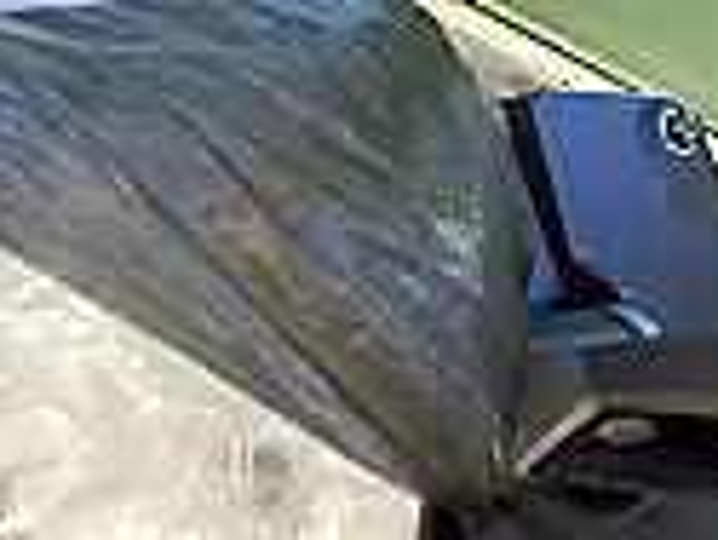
What is the direct line distance between pixel (617, 416) and pixel (640, 439)? Use m.
=> About 0.016 m, straight-line.
What is the direct line distance between pixel (715, 295) and pixel (674, 123)? Use m.
=> About 0.201 m, straight-line.
What is the direct line distance between pixel (709, 37) and pixel (554, 112)? Use m.
=> About 0.541 m, straight-line.
how far away is pixel (640, 439) from the camera in this shot
Use m.
=> It's about 0.261 m away.
Give me the depth of pixel (674, 123). Use m.
=> Approximately 0.592 m.
I'd like the distance from the camera to pixel (628, 267). Use m.
=> 0.535 m or so.
What's the camera depth reading for pixel (617, 416)? Use m.
=> That's 0.264 m.
the camera and pixel (715, 295) more than 1 m apart? (yes/no)
=> No.
